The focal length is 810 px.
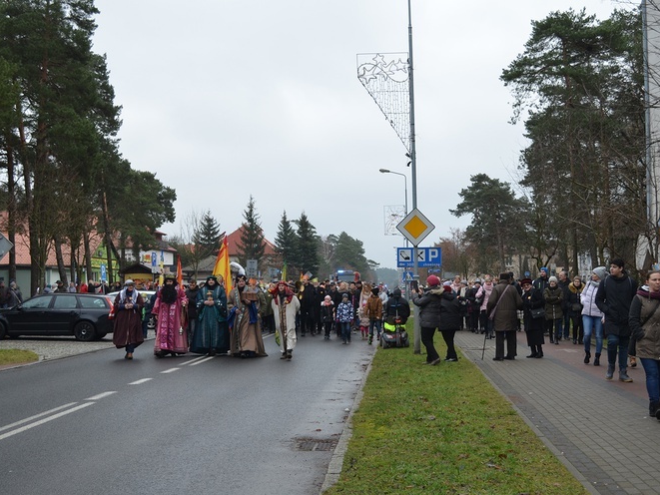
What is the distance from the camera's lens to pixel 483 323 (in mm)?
27375

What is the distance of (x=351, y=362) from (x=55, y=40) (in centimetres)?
2415

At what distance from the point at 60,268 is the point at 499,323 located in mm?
31286

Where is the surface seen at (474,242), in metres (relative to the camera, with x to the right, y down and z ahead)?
(13.40, -0.51, 75.29)

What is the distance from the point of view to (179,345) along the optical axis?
18.1m

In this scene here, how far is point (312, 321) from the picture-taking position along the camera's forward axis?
96.0 ft

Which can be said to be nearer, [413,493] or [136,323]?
[413,493]

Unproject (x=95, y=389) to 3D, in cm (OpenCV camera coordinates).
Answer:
(-356, 216, 1226)

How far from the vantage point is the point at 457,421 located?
355 inches

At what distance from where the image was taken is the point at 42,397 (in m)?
11.4

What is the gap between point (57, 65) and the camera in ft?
118

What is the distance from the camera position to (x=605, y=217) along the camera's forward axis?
77.6 ft

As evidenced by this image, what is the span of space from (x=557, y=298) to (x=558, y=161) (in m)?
17.6

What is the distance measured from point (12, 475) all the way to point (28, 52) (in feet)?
103

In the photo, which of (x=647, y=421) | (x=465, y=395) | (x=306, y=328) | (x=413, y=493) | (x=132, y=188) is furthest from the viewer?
(x=132, y=188)

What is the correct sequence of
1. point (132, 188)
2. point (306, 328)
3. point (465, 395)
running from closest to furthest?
point (465, 395)
point (306, 328)
point (132, 188)

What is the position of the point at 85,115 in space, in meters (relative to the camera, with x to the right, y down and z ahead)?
(-11.49, -6.21, 37.99)

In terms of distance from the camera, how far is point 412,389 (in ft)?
38.6

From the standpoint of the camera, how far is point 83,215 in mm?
36528

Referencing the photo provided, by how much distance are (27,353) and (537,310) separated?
11.5 m

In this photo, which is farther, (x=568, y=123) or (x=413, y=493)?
(x=568, y=123)

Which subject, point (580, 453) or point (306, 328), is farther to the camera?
point (306, 328)

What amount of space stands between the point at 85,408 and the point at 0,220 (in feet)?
91.4
